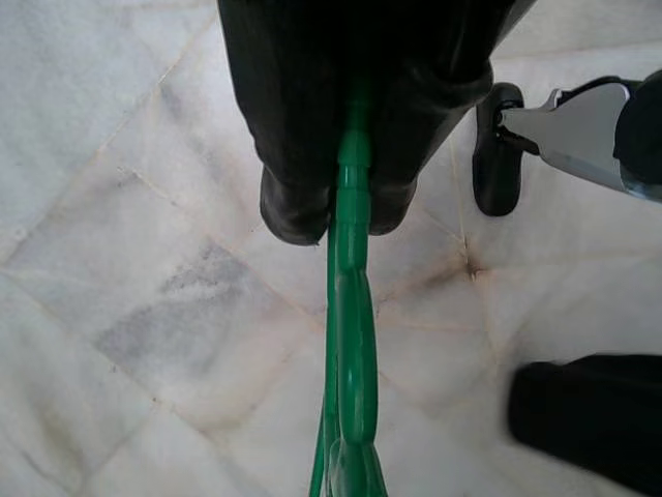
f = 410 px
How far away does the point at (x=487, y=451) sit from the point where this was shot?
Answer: 25.3 inches.
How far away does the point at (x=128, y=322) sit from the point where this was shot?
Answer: 24.3 inches.
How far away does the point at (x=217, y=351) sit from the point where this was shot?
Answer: 24.5 inches.
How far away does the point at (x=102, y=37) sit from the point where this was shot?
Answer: 23.6 inches.
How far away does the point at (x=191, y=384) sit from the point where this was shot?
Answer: 24.6 inches.
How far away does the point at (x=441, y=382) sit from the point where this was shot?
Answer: 24.9 inches.
